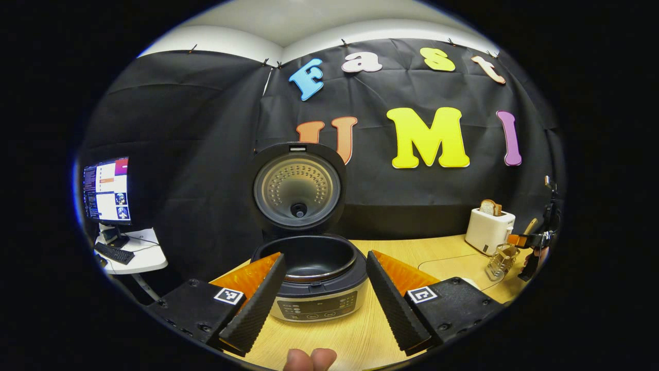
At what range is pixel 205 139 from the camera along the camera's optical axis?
645 mm

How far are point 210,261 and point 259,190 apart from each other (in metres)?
0.723

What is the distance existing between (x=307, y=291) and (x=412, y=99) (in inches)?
32.31

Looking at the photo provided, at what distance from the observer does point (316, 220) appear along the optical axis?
1.240 feet

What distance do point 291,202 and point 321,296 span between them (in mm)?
237

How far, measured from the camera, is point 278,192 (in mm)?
345

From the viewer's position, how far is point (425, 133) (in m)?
0.555

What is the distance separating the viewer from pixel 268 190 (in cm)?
33.3

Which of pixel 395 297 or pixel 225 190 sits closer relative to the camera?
pixel 395 297

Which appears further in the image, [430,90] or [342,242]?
[430,90]

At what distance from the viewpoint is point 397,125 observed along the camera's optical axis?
60.1 cm

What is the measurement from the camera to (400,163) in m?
0.614

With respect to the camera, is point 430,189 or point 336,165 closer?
point 336,165

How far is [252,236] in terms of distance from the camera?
2.739 feet

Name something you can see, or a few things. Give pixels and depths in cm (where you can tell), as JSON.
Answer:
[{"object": "monitor", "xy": [107, 190]}, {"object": "rice cooker", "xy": [314, 280], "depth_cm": 20.1}, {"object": "pale wooden table", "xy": [412, 253], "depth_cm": 49.8}]

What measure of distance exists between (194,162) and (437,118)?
1.135 meters

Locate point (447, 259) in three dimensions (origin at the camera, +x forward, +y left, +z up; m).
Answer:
(0.390, -0.397, -0.270)

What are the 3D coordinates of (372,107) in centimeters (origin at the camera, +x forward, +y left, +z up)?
(64.7, -20.5, 41.6)
